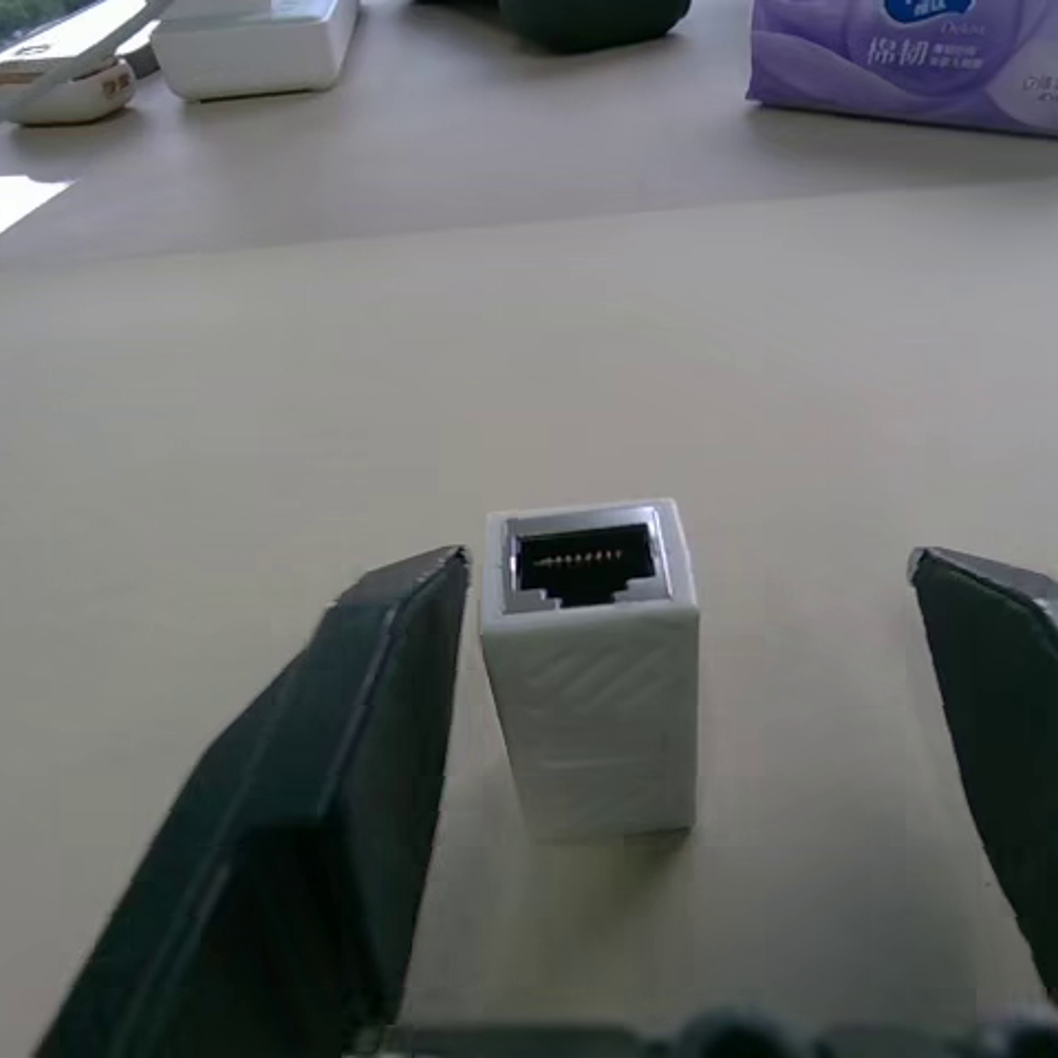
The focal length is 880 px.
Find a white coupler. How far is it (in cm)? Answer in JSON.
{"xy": [589, 662], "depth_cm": 9.2}
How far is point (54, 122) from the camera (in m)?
0.345
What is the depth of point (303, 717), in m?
0.065
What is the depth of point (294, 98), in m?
0.350
